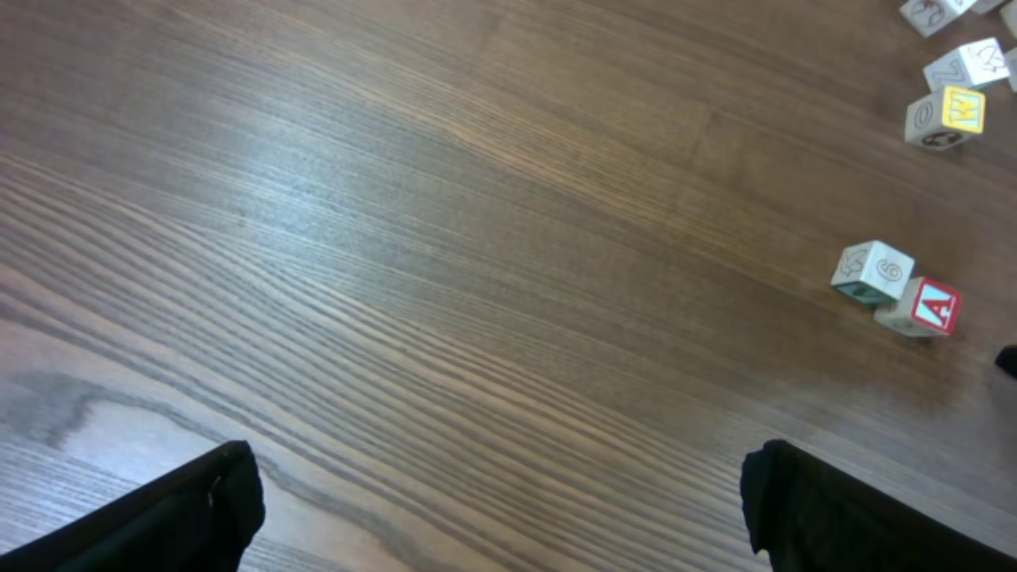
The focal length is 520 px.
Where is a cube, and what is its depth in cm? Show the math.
Position in the image: (874, 269)
Edge pixels: (858, 301), (886, 245)
Apparent size = √((886 − 858)² + (301 − 245)²) = 63 px
Actual size ≈ 4.0 cm
Depth = focal length × actual size ÷ apparent size = 520 × 4.0 ÷ 63 = 33.0 cm
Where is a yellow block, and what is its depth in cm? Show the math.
Position in the image: (962, 100)
Edge pixels: (963, 129), (965, 89)
Apparent size = √((965 − 963)² + (129 − 89)²) = 40 px
Actual size ≈ 2.8 cm
Depth = focal length × actual size ÷ apparent size = 520 × 2.8 ÷ 40 = 36.4 cm
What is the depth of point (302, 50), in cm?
34.7
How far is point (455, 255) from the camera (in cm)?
33.6
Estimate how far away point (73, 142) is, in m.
0.326
